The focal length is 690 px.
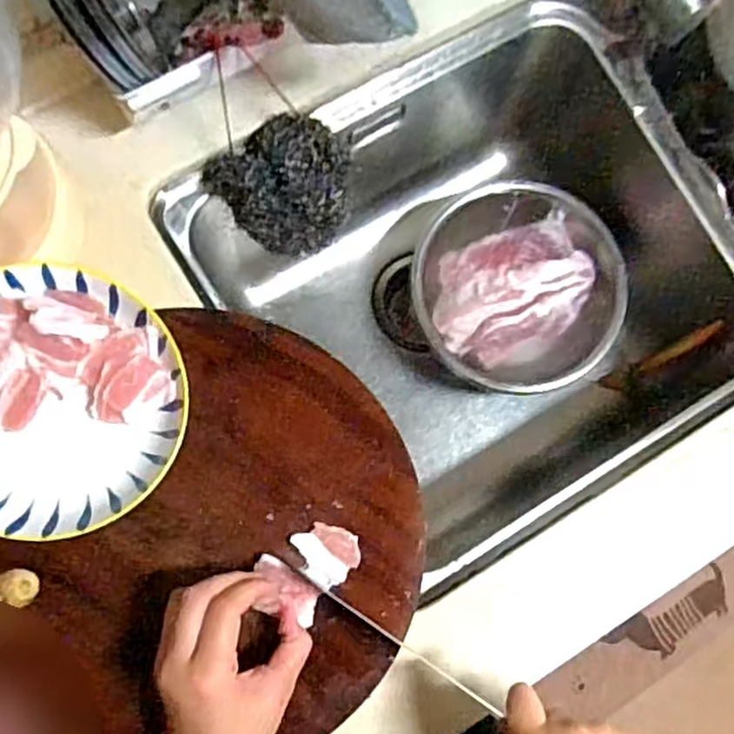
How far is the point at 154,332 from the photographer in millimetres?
472

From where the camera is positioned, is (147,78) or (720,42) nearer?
(147,78)

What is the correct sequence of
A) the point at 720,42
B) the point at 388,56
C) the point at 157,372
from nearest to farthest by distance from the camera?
1. the point at 157,372
2. the point at 388,56
3. the point at 720,42

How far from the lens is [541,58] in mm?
722

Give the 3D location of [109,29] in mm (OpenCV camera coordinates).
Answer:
(-162, -207, 490)

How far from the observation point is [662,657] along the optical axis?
123.5 cm

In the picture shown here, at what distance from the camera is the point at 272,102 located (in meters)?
0.606

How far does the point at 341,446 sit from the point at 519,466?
0.919 ft

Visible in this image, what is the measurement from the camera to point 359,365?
2.464 ft

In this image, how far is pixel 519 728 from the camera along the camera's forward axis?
15.11 inches

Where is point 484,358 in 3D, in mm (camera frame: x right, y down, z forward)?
(119, -5, 705)

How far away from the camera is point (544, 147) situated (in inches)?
29.84

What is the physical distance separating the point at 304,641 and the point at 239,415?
16.0 cm

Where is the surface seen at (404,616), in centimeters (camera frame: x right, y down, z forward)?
(2.6, 17.3, 45.7)

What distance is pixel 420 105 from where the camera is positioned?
0.755m

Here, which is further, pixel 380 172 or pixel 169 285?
pixel 380 172

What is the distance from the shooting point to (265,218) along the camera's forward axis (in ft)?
1.889

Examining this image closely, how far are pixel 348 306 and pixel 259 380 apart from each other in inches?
11.69

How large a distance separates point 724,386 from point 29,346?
541 millimetres

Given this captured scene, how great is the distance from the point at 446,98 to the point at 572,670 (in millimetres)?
999

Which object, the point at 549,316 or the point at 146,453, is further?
the point at 549,316

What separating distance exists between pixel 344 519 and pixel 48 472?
200mm

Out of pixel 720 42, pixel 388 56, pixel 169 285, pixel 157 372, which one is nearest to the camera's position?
pixel 157 372
